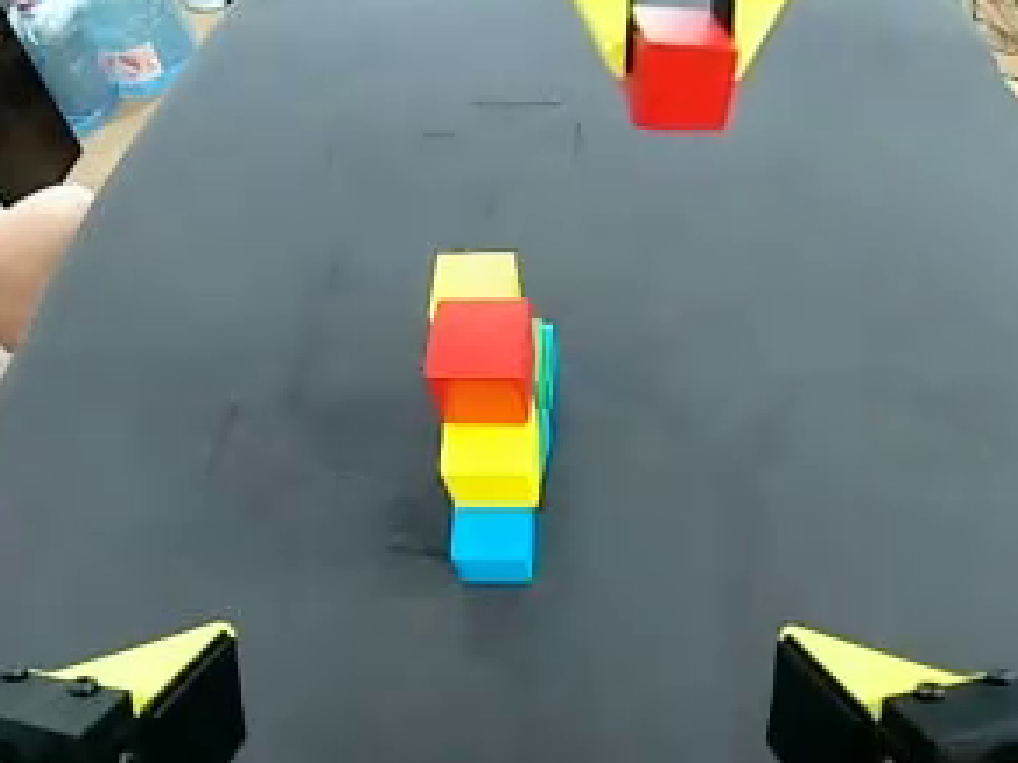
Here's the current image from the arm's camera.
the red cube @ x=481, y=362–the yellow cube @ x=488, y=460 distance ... 3.4 cm
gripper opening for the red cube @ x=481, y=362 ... 3.3 cm
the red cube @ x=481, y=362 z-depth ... 22.4 cm
